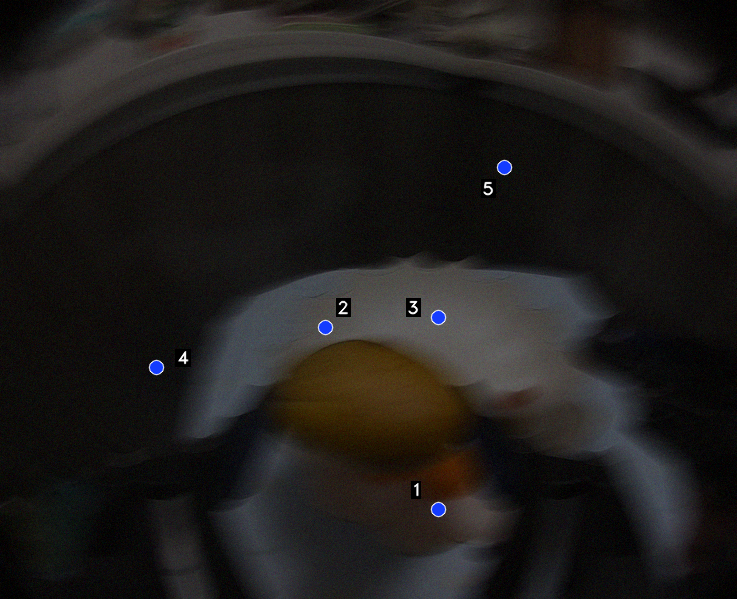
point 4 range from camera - 36.5 centimetres.
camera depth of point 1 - 17.7 centimetres.
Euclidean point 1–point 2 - 19.2 centimetres.
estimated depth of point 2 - 27.0 centimetres.
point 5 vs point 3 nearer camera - Point 3.
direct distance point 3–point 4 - 43.4 centimetres.
